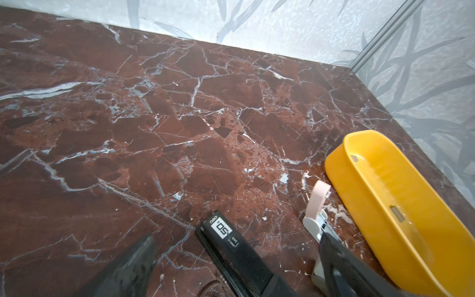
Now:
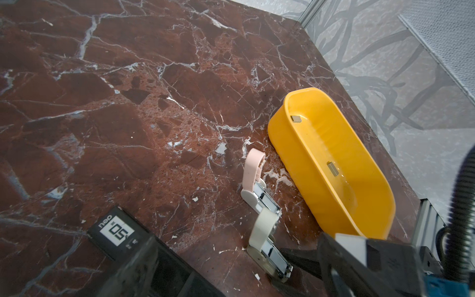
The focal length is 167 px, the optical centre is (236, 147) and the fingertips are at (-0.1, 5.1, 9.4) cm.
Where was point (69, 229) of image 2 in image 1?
[184, 222]
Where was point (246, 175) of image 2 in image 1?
[311, 203]
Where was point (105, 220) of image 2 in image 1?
[213, 218]
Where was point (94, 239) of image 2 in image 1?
[207, 231]
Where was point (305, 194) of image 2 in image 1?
[367, 235]
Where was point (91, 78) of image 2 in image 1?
[197, 118]
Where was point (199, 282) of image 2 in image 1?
[282, 282]
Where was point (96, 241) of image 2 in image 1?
[204, 234]
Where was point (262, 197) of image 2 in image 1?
[323, 227]
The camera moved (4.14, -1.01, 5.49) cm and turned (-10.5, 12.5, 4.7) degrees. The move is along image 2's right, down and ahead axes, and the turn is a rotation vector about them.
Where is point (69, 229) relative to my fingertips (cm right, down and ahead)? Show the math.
Match in image 1: (184, 222)
Lens distortion: small
With the camera's turn undone = (184, 222) rotated by (10.5, -12.5, -4.7) degrees = (151, 198)
Shift in x = 151 - 69 = 82 px
Pixels from centre = 151 - 236 = -85 px
Depth = (focal length · move right - pixels from centre · move ahead) / shift = (167 · 4.14 - (-85) · 5.49) / 82 = (691.38 - (-466.65)) / 82 = 1158.03 / 82 = 14.1 cm
Right of the camera ≈ -14.2 cm
Down from the camera ≈ 6.5 cm
Offset = (right, down, depth) - fingertips = (-14.2, 6.5, 14.1) - (-0.1, 5.1, 9.4) = (-14.1, 1.4, 4.7) cm
If I closed now, would that point be between the fingertips? no
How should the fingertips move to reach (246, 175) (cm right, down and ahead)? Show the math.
Match in image 1: (311, 203)
Lens distortion: small
With the camera's turn undone = (311, 203) rotated by (10.5, -12.5, -4.7) degrees = (271, 164)
Shift in x = 271 - 246 = 25 px
Pixels from centre = 271 - 236 = 35 px
Depth = (focal length · move right - pixels from centre · move ahead) / shift = (167 · 4.14 - 35 · 5.49) / 25 = (691.38 - 192.15) / 25 = 499.23 / 25 = 20.0 cm
Right of the camera ≈ 1.1 cm
Down from the camera ≈ 3.1 cm
Offset = (right, down, depth) - fingertips = (1.1, 3.1, 20.0) - (-0.1, 5.1, 9.4) = (1.2, -2.0, 10.6) cm
If I closed now, would that point be between the fingertips? no
